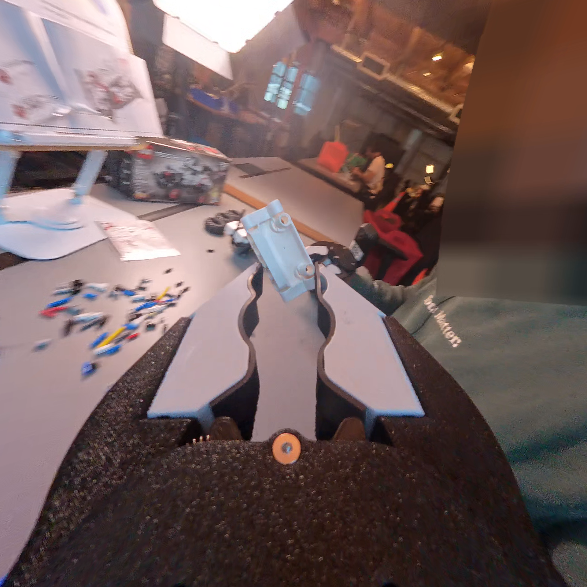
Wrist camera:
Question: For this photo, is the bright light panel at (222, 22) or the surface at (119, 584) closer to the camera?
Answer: surface at (119, 584)

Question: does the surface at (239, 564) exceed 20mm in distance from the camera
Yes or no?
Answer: Yes.

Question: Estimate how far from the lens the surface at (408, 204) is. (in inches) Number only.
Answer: 177.0

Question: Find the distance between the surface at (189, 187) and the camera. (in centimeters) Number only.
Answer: 68.7

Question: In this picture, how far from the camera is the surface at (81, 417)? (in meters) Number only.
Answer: 0.249

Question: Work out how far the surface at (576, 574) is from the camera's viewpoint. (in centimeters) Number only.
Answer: 17.7

